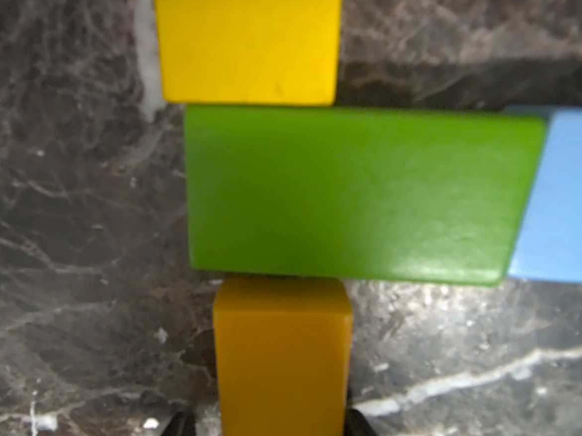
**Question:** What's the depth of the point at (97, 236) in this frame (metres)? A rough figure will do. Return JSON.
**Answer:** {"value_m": 0.08}

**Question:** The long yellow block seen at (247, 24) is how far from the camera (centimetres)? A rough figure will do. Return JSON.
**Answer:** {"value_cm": 5}

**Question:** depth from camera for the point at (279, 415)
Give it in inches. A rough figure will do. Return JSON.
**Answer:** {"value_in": 3}

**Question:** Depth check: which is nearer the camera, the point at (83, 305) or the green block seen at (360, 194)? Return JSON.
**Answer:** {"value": "green block seen at (360, 194)"}

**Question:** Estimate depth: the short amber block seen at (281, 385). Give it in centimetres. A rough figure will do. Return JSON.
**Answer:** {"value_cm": 7}

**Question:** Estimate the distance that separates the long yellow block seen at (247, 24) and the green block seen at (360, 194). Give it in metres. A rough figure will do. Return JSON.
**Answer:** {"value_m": 0.03}

